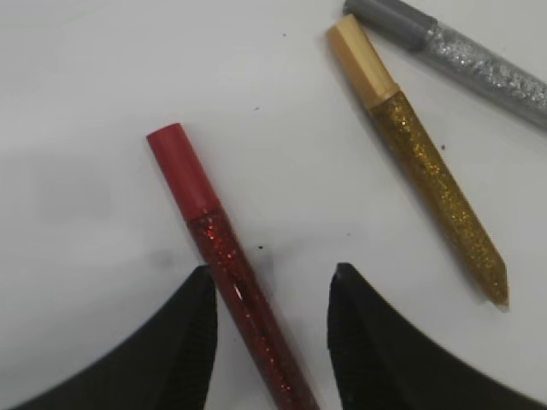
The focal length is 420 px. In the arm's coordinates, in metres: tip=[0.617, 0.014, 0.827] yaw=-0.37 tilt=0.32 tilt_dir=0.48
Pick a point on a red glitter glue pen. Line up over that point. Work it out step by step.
Red glitter glue pen: at (226, 266)
Where the gripper would land: (248, 239)
Error right in the image ≈ -0.009 m
Error up in the image ≈ -0.005 m
Image right, in the arm's axes = (cos(yaw), sin(yaw)) = (cos(-0.37), sin(-0.37)) = (0.932, -0.362)
Image up, in the arm's axes = (-sin(yaw), cos(yaw)) = (0.362, 0.932)
Move = error right * image right + error up * image up = -0.009 * (0.932, -0.362) + (-0.005) * (0.362, 0.932) = (-0.010, -0.001) m
Goal = tip + move = (0.617, 0.014) + (-0.010, -0.001) = (0.607, 0.013) m
Length of the move = sqrt((-0.010)^2 + (-0.001)^2) = 0.010 m
Lined up before the move (within 0.02 m)? 0.010 < 0.02, so yes
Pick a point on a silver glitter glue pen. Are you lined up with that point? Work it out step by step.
Silver glitter glue pen: at (449, 55)
Where the gripper would land: (248, 239)
Error right in the image ≈ 0.075 m
Error up in the image ≈ 0.067 m
Image right, in the arm's axes = (cos(yaw), sin(yaw)) = (cos(-0.37), sin(-0.37)) = (0.932, -0.362)
Image up, in the arm's axes = (-sin(yaw), cos(yaw)) = (0.362, 0.932)
Move = error right * image right + error up * image up = 0.075 * (0.932, -0.362) + 0.067 * (0.362, 0.932) = (0.094, 0.035) m
Goal = tip + move = (0.617, 0.014) + (0.094, 0.035) = (0.711, 0.049) m
Length of the move = sqrt(0.094^2 + 0.035^2) = 0.100 m
Lined up (within 0.02 m)? 0.100 >= 0.02, so no
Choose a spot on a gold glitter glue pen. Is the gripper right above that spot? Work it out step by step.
Gold glitter glue pen: at (419, 157)
Where the gripper would land: (248, 239)
Error right in the image ≈ 0.063 m
Error up in the image ≈ 0.030 m
Image right, in the arm's axes = (cos(yaw), sin(yaw)) = (cos(-0.37), sin(-0.37)) = (0.932, -0.362)
Image up, in the arm's axes = (-sin(yaw), cos(yaw)) = (0.362, 0.932)
Move = error right * image right + error up * image up = 0.063 * (0.932, -0.362) + 0.030 * (0.362, 0.932) = (0.070, 0.005) m
Goal = tip + move = (0.617, 0.014) + (0.070, 0.005) = (0.687, 0.019) m
Length of the move = sqrt(0.070^2 + 0.005^2) = 0.070 m
Lined up (within 0.02 m)? 0.070 >= 0.02, so no
